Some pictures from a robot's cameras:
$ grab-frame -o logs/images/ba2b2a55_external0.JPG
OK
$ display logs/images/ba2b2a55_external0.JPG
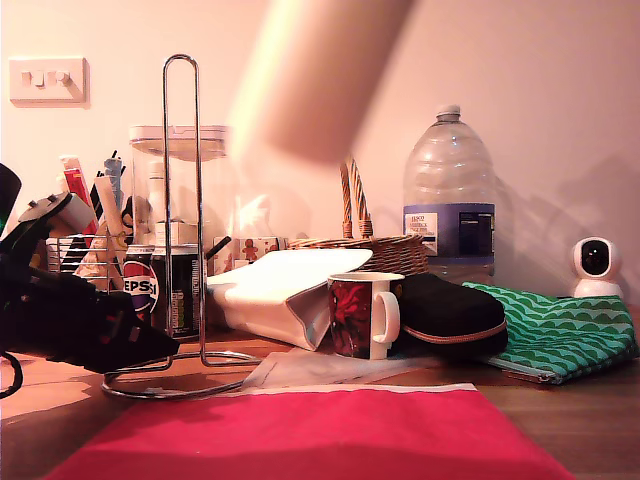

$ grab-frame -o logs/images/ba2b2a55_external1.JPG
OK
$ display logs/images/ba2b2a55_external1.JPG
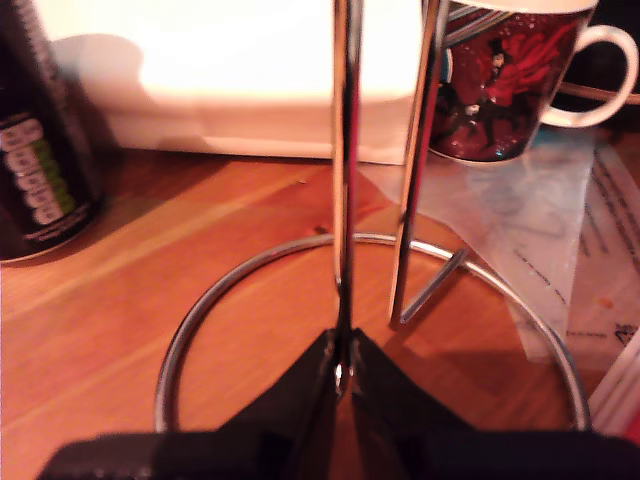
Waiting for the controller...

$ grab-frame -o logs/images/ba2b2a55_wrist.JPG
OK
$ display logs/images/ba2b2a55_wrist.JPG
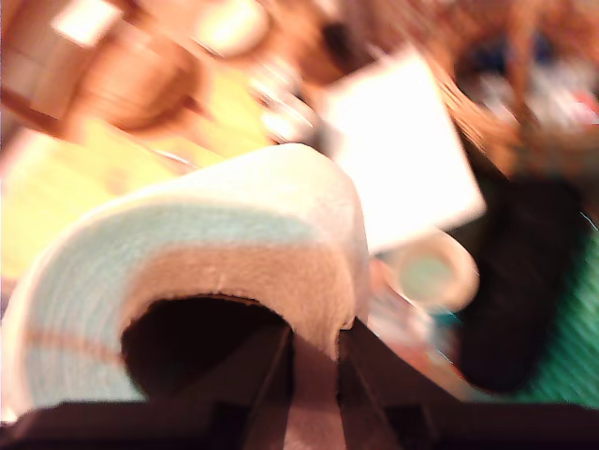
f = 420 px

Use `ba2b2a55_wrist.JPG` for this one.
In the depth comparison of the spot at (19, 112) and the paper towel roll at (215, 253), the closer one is the paper towel roll at (215, 253).
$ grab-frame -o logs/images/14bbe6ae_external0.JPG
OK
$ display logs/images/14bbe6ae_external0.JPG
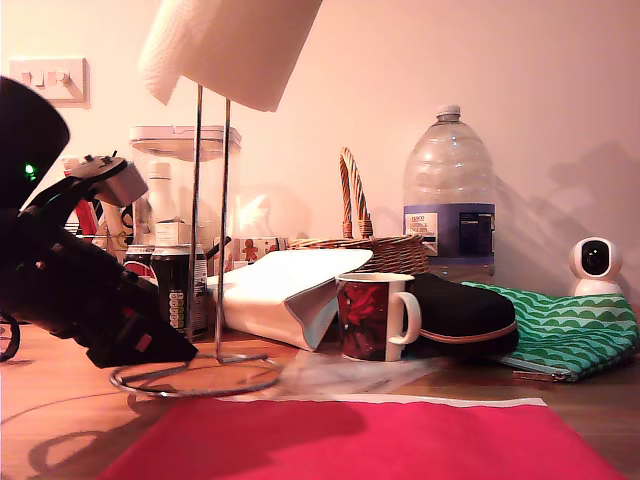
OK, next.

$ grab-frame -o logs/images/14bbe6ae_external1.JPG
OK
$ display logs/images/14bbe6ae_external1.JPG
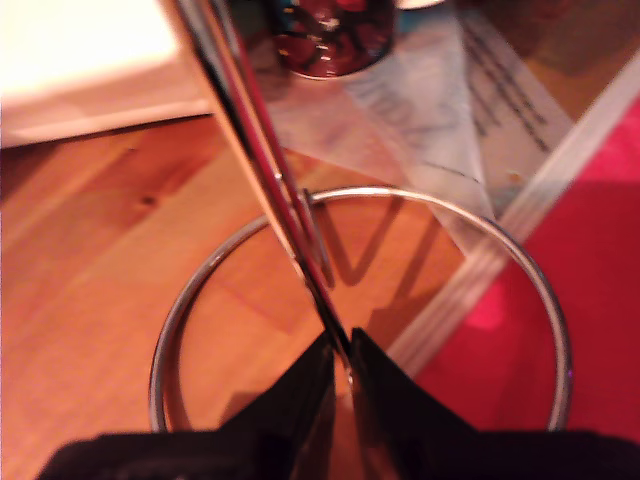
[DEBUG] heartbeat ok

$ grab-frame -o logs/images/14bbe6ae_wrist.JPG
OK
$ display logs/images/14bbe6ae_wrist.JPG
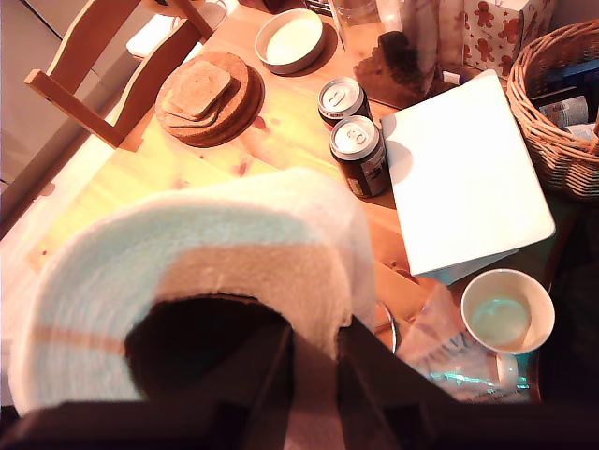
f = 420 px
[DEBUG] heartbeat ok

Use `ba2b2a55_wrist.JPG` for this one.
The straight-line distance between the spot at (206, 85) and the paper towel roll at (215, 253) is 0.697 m.
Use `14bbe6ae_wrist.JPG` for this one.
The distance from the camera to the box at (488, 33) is 0.553 m.
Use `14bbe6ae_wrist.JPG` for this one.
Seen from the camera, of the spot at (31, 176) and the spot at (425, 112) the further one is the spot at (31, 176).
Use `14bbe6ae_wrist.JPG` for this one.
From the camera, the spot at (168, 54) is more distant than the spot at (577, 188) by 0.389 m.
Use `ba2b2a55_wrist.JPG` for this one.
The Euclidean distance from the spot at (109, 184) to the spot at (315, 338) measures 0.693 m.
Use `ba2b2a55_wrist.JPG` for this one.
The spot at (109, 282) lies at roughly 0.112 m from the camera.
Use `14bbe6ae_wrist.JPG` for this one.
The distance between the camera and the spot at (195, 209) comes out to 0.107 m.
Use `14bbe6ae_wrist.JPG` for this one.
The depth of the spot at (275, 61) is 0.758 m.
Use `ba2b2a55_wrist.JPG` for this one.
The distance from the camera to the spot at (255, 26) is 0.742 m.
